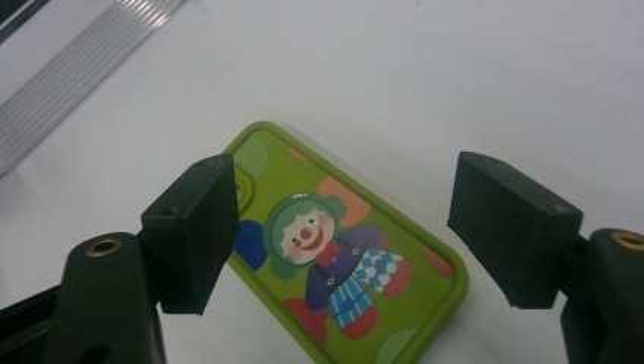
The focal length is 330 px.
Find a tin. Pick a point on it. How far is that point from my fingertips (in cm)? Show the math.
Where the fingertips would meet: at (347, 201), depth ≈ 11.2 cm
Tin: at (345, 263), depth ≈ 15.6 cm
Ahead = object depth - fingertip depth = 15.6 - 11.2 = 4.4 cm
Right of the fingertips ≈ 0.3 cm
Down from the fingertips ≈ 3.2 cm
Distance = sqrt(ahead^2 + right^2 + down^2) = sqrt(4.4^2 + 0.3^2 + 3.2^2) = 5.4 cm
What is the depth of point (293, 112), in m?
0.216
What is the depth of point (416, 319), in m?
0.138
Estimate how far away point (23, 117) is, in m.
0.303
